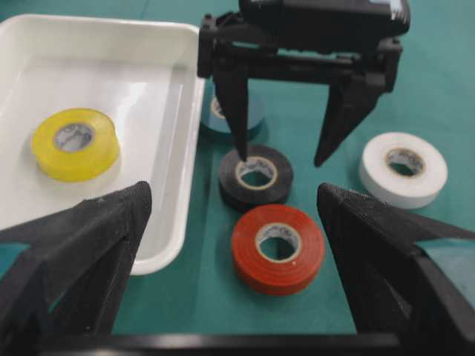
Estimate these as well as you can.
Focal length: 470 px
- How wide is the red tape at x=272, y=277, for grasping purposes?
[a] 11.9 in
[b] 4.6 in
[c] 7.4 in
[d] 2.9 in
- d
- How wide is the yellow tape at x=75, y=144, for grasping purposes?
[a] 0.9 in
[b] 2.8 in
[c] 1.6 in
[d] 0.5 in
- b
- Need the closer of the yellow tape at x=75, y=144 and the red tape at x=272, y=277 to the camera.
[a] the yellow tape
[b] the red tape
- b
